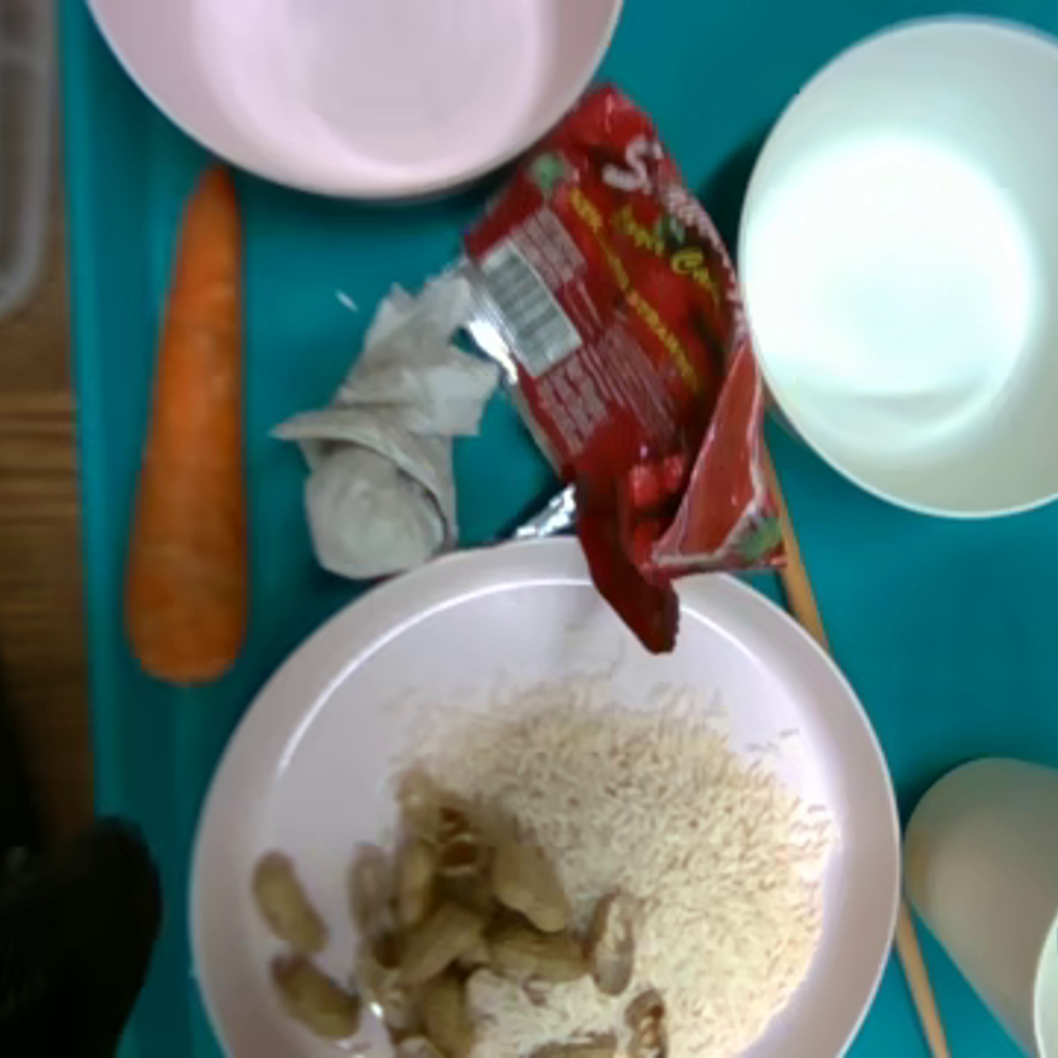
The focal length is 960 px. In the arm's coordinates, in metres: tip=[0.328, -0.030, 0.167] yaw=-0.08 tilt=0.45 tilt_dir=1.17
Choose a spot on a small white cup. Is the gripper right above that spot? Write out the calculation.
Small white cup: pixel (1006, 818)
Spot straight below the gripper: (517, 639)
Offset right in the image ~ 0.125 m
Offset up in the image ~ -0.043 m
Image right, in the arm's axes = (cos(yaw), sin(yaw)) = (cos(-0.08), sin(-0.08)) = (0.997, -0.080)
Image up, in the arm's axes = (-sin(yaw), cos(yaw)) = (0.080, 0.997)
Move = offset right * image right + offset up * image up = 0.125 * (0.997, -0.080) + (-0.043) * (0.080, 0.997) = (0.121, -0.053) m
Target = tip + move = (0.328, -0.030) + (0.121, -0.053) = (0.449, -0.083) m
Length of the move = sqrt(0.121**2 + (-0.053)**2) = 0.132 m
Lined up (within 0.02 m)? 0.132 >= 0.02, so no
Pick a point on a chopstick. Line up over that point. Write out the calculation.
Chopstick: pixel (921, 994)
Spot straight below the gripper: (517, 639)
Offset right in the image ~ 0.123 m
Offset up in the image ~ -0.111 m
Image right, in the arm's axes = (cos(yaw), sin(yaw)) = (cos(-0.08), sin(-0.08)) = (0.997, -0.080)
Image up, in the arm's axes = (-sin(yaw), cos(yaw)) = (0.080, 0.997)
Move = offset right * image right + offset up * image up = 0.123 * (0.997, -0.080) + (-0.111) * (0.080, 0.997) = (0.114, -0.121) m
Target = tip + move = (0.328, -0.030) + (0.114, -0.121) = (0.442, -0.151) m
Length of the move = sqrt(0.114**2 + (-0.121)**2) = 0.166 m
Lined up before moving (within 0.02 m)? 0.166 >= 0.02, so no
